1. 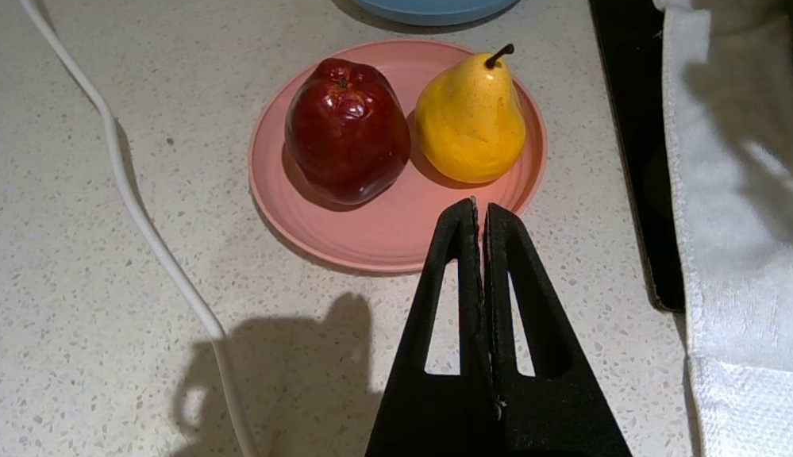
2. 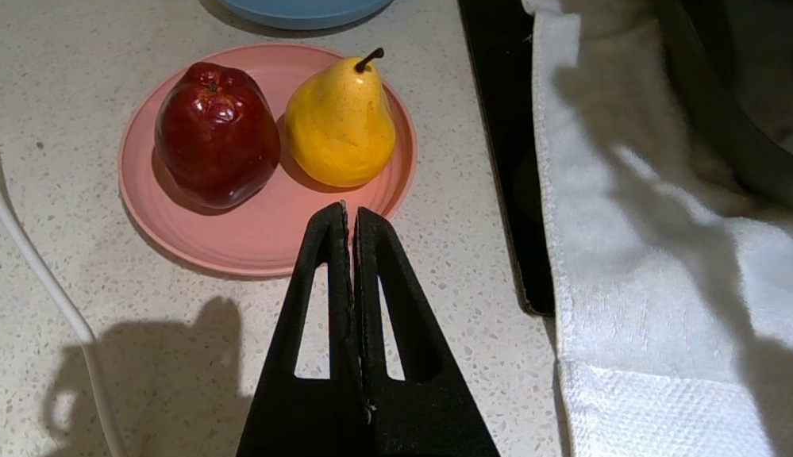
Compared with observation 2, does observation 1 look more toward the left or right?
left
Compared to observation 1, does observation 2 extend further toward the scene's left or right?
right
